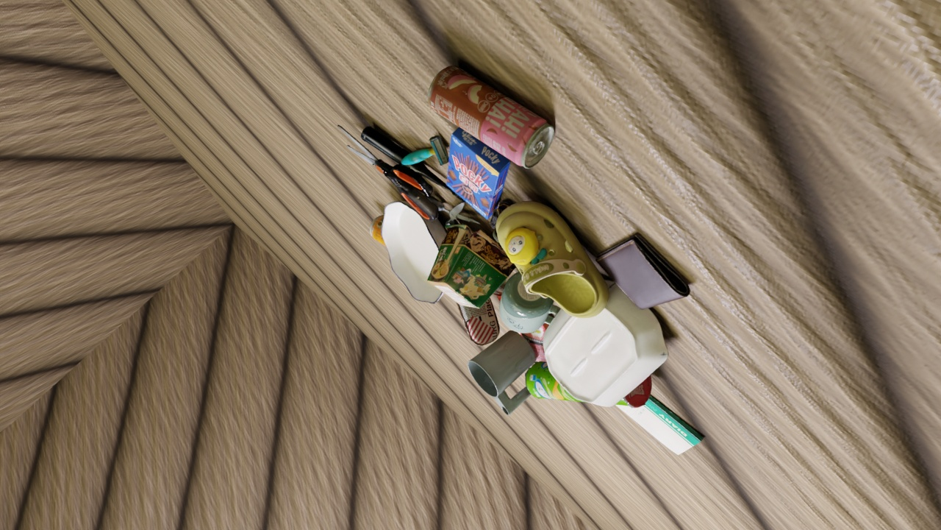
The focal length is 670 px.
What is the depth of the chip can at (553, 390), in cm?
115.2
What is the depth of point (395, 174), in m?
1.115
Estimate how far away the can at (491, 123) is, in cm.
76.7
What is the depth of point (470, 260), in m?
1.081
